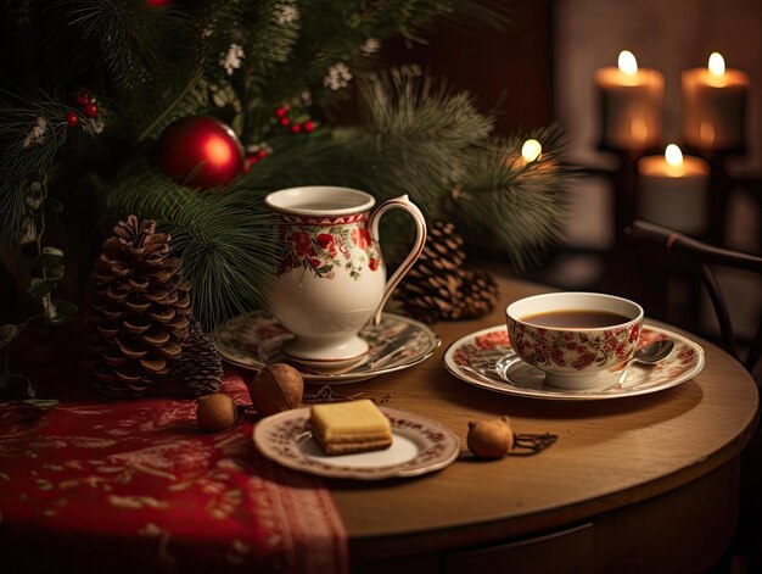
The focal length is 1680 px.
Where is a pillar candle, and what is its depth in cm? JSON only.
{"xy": [629, 105], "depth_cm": 176.1}
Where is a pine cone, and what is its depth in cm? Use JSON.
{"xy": [135, 310], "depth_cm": 103.7}
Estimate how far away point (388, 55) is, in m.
2.039
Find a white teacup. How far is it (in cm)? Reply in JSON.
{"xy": [332, 271], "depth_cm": 108.0}
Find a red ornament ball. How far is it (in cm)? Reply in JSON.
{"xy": [201, 152], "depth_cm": 114.8}
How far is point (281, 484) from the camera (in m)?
0.930
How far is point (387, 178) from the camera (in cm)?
124.4
